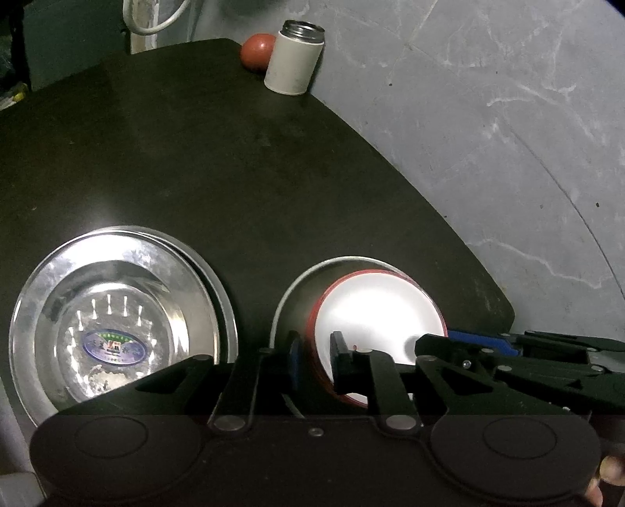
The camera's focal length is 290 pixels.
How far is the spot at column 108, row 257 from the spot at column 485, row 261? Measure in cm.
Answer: Looks like 39.6 cm.
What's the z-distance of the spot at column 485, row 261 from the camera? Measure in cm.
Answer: 32.8 cm, roughly.
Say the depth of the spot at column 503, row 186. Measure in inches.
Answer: Maybe 10.6 in.
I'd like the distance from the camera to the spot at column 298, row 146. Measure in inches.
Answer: 12.6 in, roughly.
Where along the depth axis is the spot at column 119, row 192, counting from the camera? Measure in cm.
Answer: The camera is 22.1 cm from the spot at column 119, row 192.
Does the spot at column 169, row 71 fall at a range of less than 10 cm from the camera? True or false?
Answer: False.
